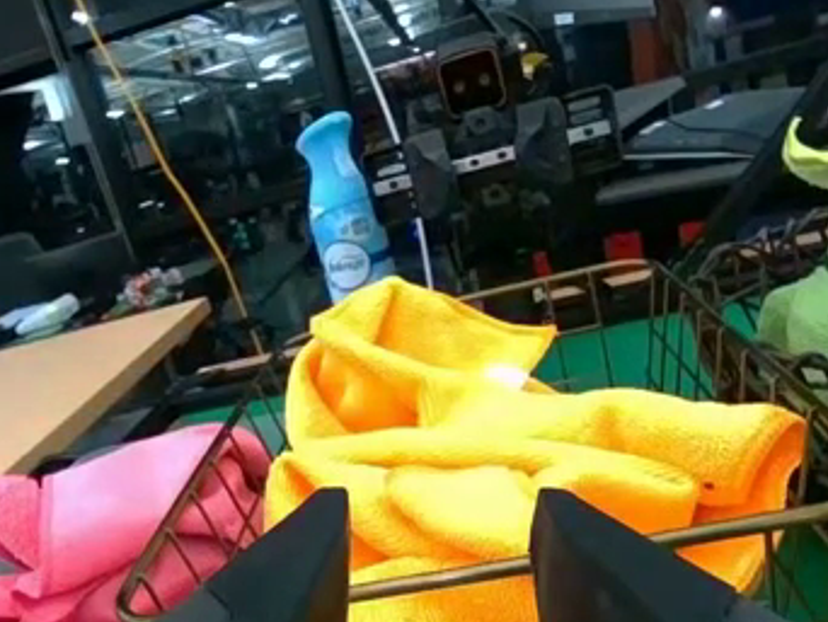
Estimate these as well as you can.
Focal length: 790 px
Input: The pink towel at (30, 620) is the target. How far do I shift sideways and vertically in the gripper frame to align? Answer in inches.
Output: left: 6.4 / down: 6.7
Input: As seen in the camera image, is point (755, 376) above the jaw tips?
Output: yes
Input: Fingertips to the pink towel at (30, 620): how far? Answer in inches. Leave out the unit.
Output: 12.4
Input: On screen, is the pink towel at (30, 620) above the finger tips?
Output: no
